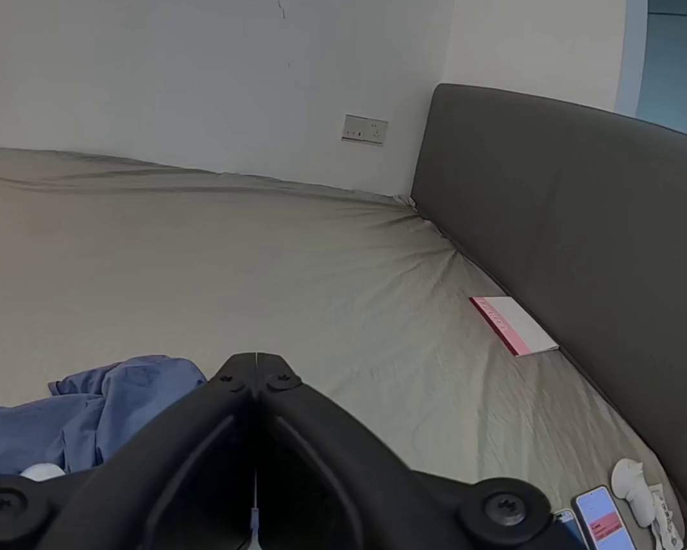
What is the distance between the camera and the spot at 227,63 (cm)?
108.2 cm
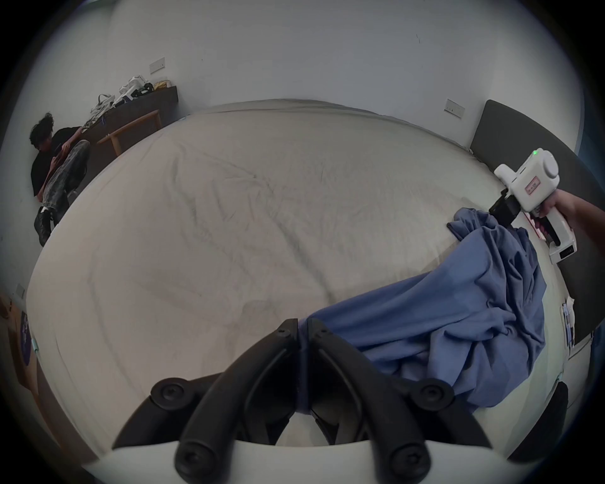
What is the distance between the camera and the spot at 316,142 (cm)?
39.0 cm
